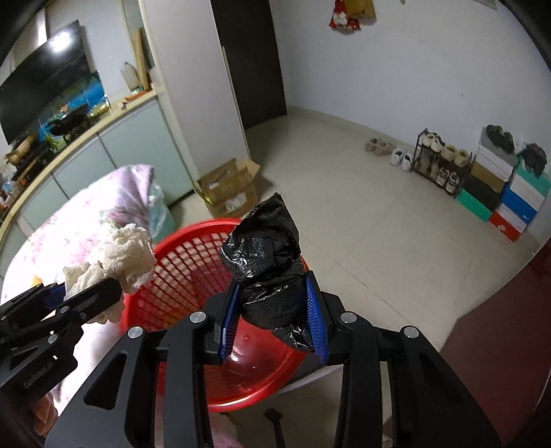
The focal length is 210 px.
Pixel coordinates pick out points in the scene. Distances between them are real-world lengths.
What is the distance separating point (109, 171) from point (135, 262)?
1.20 meters

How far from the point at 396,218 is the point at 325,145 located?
866mm

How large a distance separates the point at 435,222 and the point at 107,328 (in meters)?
1.37

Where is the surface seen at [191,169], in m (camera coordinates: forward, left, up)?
(1.142, 0.479, 0.330)

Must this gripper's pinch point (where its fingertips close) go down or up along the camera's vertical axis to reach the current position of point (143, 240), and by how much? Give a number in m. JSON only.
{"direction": "up", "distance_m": 0.026}

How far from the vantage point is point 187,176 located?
1301 mm

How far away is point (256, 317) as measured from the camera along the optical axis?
0.329 ft

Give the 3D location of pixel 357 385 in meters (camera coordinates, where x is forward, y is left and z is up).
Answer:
(0.043, -0.023, -0.044)

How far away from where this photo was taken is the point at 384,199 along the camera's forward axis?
44.37 inches

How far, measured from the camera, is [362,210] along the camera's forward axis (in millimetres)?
1097

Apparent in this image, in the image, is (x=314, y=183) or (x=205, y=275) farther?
(x=314, y=183)

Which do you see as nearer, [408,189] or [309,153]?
[408,189]

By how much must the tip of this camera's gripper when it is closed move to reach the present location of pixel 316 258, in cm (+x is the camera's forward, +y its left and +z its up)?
(82.6, -19.5, -11.1)

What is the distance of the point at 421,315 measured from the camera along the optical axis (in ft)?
2.22

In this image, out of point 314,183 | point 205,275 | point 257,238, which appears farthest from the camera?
point 314,183

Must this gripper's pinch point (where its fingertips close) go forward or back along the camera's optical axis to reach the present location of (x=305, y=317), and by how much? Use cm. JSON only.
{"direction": "back", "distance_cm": 2.3}

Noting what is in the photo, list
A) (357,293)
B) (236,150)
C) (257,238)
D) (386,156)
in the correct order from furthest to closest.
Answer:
(386,156)
(236,150)
(357,293)
(257,238)

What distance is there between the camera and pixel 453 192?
101.3cm

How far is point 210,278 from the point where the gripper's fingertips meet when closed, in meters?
0.19

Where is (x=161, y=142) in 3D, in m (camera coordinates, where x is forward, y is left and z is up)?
(1.046, 0.657, 0.493)

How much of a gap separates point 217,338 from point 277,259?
0.155 feet

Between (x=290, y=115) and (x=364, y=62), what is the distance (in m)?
1.09

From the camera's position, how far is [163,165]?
1143 mm

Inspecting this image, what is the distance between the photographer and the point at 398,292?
0.77 meters

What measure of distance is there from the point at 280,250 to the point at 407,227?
1123 millimetres

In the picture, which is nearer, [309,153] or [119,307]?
[119,307]

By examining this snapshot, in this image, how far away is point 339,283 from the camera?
857 mm
